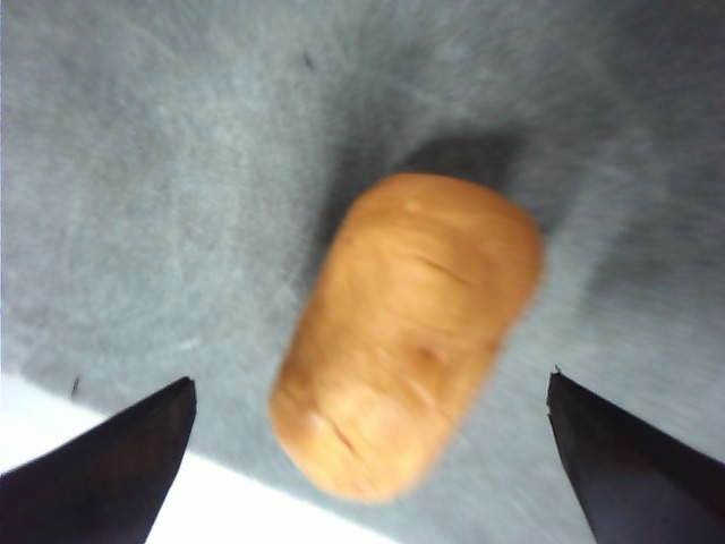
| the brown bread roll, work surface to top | 52 millimetres |
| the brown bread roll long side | 80 millimetres |
